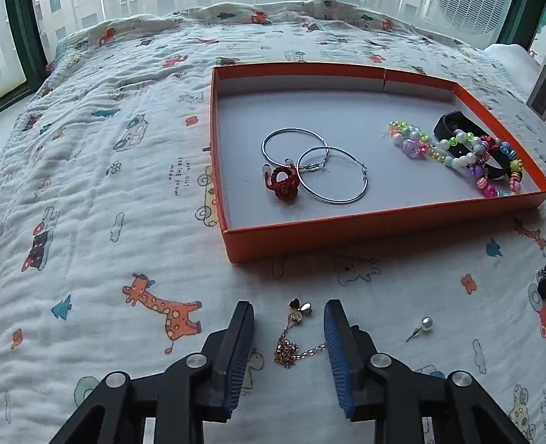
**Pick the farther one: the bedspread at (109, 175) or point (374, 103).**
Between the bedspread at (109, 175) and point (374, 103), the greater distance from the camera belongs to point (374, 103).

